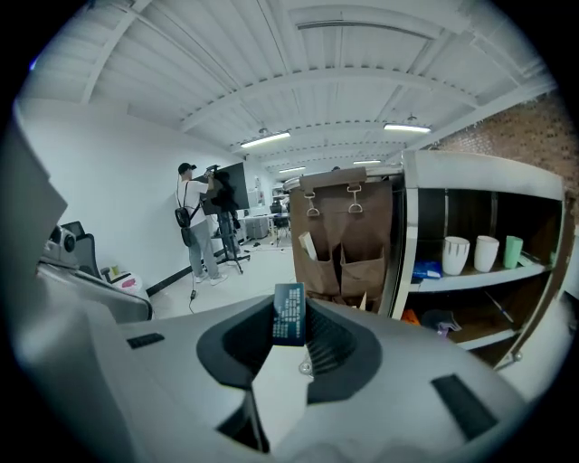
Of the pockets at column 348, row 259 and pixel column 378, row 146, the camera is farther from pixel column 378, row 146.
Looking at pixel column 246, row 222 and pixel column 181, row 240, the one further back is pixel column 246, row 222.
Seen from the camera, pixel column 405, row 198 lies at a depth of 0.22 meters.
Of pixel column 271, row 264 and pixel column 353, row 231, the lower depth value goes to pixel column 353, row 231.
The camera is separated from pixel column 211, row 207 by 2.07 meters.
In the real scene, the pockets at column 348, row 259 and pixel column 378, row 146 are separated by 4.88 meters, point to point.
